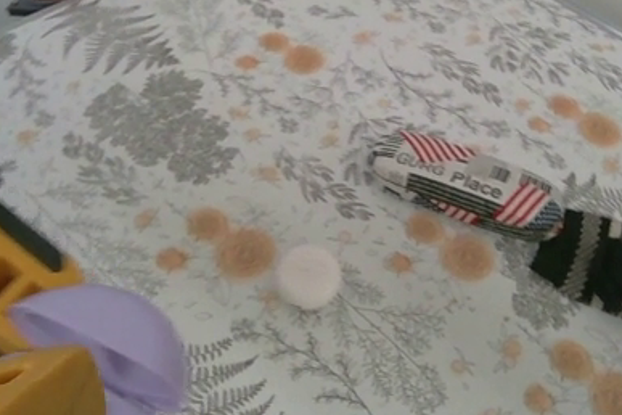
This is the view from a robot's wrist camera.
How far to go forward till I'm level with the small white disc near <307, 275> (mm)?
approx. 304 mm

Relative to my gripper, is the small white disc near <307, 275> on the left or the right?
left

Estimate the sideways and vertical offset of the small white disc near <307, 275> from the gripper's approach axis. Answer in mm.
left by 60 mm; down by 217 mm

